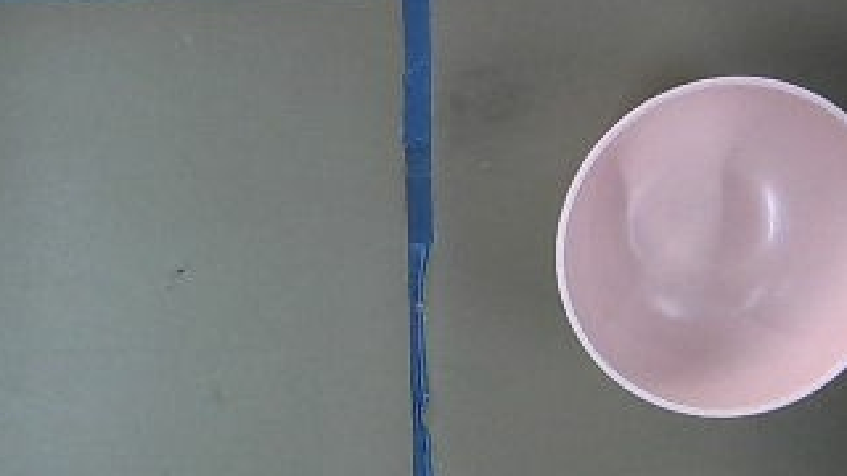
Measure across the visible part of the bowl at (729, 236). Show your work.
True size ≈ 11.9 cm
Opposite edges: (730, 78), (730, 416)
Size in the image = 416 - 78 = 338 px
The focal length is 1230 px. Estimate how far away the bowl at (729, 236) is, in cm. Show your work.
Depth = focal length × true size / size in the image = 1230 × 11.9 / 338 = 43.3 cm
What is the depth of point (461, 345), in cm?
47.7
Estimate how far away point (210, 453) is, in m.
0.48
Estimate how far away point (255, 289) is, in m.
0.47
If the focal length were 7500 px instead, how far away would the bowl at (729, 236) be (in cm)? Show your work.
Depth = focal length × true size / size in the image = 7500 × 11.9 / 338 = 264.1 cm
